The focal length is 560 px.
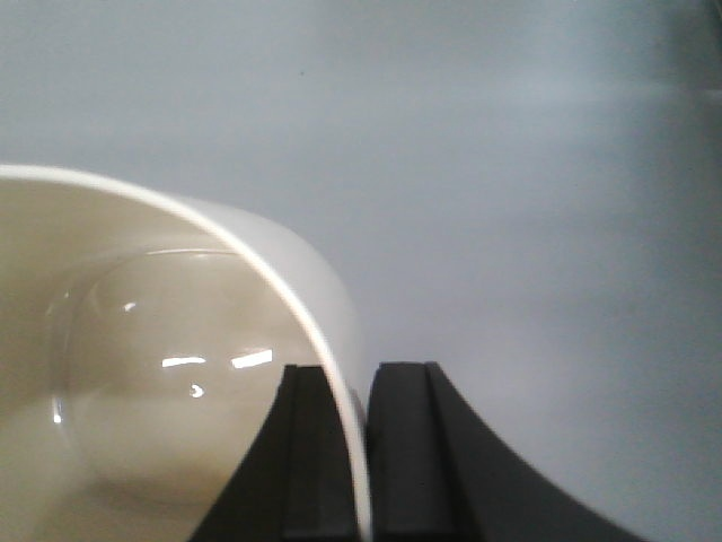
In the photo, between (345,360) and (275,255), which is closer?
(275,255)

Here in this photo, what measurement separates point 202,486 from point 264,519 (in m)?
0.109

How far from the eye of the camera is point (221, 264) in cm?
16.8

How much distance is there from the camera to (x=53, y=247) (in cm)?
14.4

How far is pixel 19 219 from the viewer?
13.1 centimetres

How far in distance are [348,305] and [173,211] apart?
34.30 inches

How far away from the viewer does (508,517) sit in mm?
65

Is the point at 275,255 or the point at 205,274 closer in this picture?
the point at 275,255

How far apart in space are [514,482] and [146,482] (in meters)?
0.130

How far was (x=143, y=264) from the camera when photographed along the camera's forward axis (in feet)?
0.537

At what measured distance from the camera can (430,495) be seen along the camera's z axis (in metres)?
0.078

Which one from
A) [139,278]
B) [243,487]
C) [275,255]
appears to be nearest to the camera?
[243,487]

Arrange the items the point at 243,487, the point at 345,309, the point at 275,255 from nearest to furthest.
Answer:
the point at 243,487, the point at 275,255, the point at 345,309

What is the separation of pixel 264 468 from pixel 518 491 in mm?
35

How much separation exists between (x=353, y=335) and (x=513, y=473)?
0.918 metres

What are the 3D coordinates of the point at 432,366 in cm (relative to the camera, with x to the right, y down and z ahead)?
(1.4, 2.2, 11.0)

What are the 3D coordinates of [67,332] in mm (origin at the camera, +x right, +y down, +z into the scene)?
(-86, 23, 165)

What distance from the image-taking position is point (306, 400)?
0.318 ft

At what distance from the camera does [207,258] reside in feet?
0.548

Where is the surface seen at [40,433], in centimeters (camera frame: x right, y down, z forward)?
(-9.4, 5.3, 16.5)

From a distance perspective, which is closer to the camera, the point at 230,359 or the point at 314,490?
the point at 314,490

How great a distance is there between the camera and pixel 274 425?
92 millimetres
